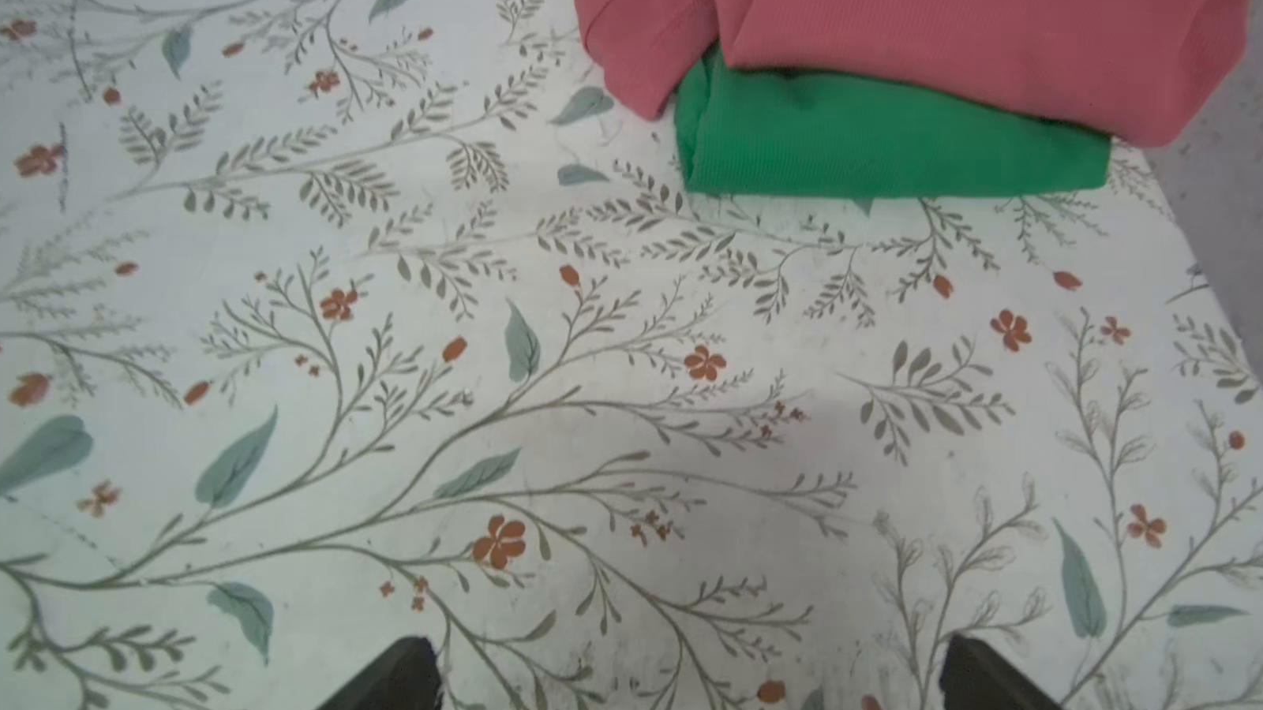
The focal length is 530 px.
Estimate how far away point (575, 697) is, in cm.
15.7
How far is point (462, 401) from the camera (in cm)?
19.0
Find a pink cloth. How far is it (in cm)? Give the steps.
Location: (1073, 13)
Endpoints: (581, 26), (1245, 26)
Apparent size = 1245 − 581 = 664 px
Actual size ≈ 25.6 cm
Depth = focal length × actual size ÷ apparent size = 530 × 25.6 ÷ 664 = 20.4 cm
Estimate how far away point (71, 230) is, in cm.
20.4
